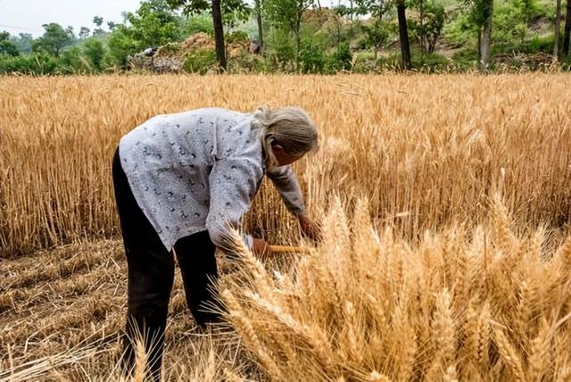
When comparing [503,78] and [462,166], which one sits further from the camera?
[503,78]

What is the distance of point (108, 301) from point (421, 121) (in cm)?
195

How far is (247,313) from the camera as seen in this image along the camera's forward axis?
1.18 m

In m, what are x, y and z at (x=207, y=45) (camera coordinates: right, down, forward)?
(-4.66, -8.66, 28.56)

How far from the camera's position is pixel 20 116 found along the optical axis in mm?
3398

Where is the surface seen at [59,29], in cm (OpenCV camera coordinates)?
(-3508, -2512, 7419)

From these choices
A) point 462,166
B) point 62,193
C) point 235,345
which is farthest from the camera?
point 62,193

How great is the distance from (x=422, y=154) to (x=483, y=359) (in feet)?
5.15

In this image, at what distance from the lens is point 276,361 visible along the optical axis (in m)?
0.96

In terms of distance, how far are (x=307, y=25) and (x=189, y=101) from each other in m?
28.8

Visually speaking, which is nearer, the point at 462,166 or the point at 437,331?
the point at 437,331

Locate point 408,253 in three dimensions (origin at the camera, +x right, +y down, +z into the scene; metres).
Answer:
(0.27, 0.14, 1.07)

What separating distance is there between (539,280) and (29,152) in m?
2.67

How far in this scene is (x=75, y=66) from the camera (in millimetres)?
38281

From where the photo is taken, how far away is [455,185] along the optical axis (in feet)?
7.24

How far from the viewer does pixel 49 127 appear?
290 centimetres

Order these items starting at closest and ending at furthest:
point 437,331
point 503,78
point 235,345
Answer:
point 437,331, point 235,345, point 503,78

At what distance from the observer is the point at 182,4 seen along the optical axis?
15.3 metres

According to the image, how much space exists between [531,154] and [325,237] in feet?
5.71

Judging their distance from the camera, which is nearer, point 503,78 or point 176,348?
point 176,348

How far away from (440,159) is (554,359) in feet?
4.84

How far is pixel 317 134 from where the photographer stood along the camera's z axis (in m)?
1.53

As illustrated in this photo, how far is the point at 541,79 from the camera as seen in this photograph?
6.86 m
